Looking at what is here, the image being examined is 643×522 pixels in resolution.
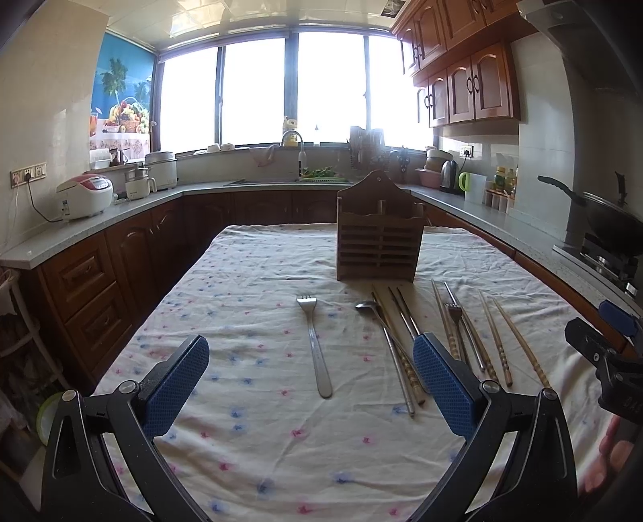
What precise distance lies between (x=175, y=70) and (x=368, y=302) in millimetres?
2694

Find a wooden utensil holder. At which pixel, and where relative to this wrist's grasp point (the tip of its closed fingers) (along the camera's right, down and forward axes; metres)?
[380, 237], offset (0.114, -0.077, 0.257)

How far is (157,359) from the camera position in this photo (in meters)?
0.234

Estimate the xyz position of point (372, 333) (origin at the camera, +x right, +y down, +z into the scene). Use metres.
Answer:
(0.078, 0.086, 0.290)

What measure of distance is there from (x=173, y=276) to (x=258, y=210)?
655 mm

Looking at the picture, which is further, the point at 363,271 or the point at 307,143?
the point at 307,143

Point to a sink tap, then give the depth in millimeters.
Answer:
[302,152], 1681 millimeters

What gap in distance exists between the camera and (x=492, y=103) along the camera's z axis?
757 millimetres

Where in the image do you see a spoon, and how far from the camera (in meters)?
(367, 305), 0.340 meters

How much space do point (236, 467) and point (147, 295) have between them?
1.211 m

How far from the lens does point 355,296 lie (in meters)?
0.372

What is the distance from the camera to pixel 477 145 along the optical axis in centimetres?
129.7

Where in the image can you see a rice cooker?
[87,195]

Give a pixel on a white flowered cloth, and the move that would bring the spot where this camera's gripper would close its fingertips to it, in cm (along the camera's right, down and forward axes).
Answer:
(261,422), offset (-4.0, 10.1, 4.8)

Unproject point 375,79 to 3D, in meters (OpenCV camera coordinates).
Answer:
(0.581, -1.620, 1.682)

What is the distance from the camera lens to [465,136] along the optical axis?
1411 mm

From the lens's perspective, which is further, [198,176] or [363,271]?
[198,176]

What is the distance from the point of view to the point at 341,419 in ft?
0.600

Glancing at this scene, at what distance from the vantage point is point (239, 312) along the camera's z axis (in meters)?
0.328

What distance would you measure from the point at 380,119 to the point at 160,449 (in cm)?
232.2

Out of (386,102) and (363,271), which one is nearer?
(363,271)

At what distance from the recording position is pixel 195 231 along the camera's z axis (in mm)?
1487

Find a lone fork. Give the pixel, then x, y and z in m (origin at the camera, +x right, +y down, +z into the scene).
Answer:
(316, 345), at (0.008, 0.094, 0.273)
